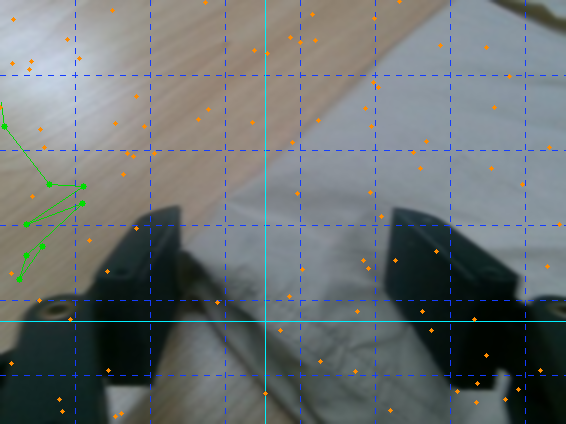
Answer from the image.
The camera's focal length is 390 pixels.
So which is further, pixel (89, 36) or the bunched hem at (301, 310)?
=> pixel (89, 36)
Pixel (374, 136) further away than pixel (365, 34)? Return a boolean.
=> false
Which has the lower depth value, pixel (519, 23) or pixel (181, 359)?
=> pixel (181, 359)
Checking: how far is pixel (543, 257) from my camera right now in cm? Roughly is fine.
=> 11 cm
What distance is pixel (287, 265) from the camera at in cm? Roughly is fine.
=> 9 cm
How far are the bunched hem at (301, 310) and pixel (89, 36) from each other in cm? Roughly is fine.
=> 15 cm
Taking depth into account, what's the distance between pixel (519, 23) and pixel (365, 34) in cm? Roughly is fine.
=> 7 cm
